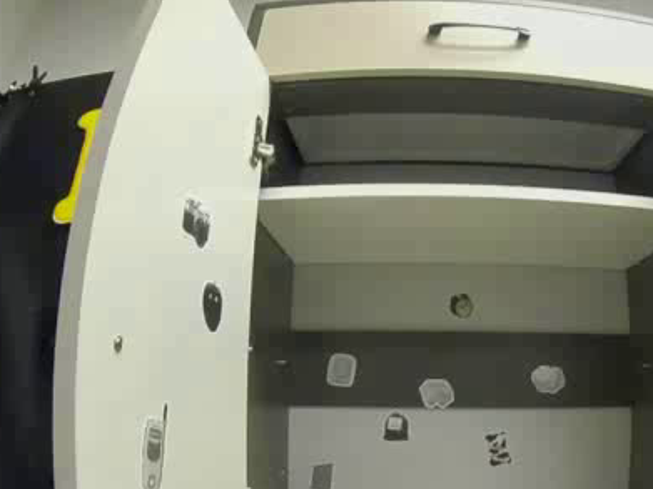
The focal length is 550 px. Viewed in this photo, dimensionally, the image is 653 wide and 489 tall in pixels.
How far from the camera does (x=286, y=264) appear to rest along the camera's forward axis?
2.394 feet

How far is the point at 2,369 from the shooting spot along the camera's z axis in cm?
87.1

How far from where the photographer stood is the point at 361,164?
2.709ft

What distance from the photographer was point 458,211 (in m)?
0.578

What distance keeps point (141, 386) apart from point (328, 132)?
54.1 cm

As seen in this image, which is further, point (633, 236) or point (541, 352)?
point (541, 352)

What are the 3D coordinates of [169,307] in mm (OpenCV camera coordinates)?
(-101, 42, 330)

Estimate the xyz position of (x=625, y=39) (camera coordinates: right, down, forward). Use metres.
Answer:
(0.356, -0.327, 0.561)

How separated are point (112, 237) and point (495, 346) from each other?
1.858ft

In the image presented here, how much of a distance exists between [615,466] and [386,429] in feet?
1.103

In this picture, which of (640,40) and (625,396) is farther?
(625,396)

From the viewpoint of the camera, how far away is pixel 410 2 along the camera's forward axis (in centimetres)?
61.8

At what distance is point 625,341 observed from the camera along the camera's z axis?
66.9 centimetres

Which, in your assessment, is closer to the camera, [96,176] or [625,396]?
[96,176]

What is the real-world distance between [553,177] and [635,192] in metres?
0.145

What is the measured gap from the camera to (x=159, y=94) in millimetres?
325

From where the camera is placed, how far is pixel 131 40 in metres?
0.303

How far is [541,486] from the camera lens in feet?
1.991

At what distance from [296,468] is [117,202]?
53.4 centimetres

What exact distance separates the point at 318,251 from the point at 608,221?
37.3 centimetres

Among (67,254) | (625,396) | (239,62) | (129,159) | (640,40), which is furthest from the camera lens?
(625,396)

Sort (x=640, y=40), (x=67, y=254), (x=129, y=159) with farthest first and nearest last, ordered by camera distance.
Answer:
1. (x=640, y=40)
2. (x=129, y=159)
3. (x=67, y=254)

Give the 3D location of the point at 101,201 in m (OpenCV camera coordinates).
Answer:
(-0.116, -0.031, 0.261)
